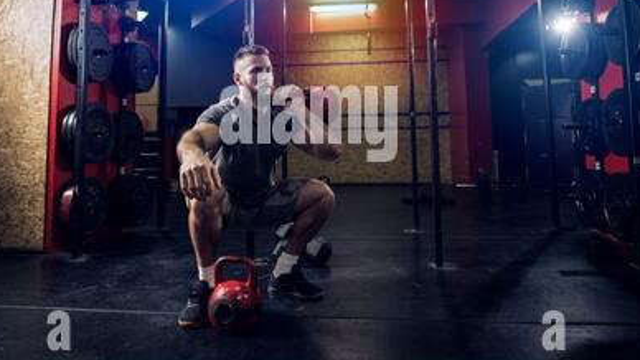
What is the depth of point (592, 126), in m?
2.611
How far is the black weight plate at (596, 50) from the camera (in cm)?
256.8
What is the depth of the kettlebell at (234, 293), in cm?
127.3
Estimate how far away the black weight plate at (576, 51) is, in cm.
269.7
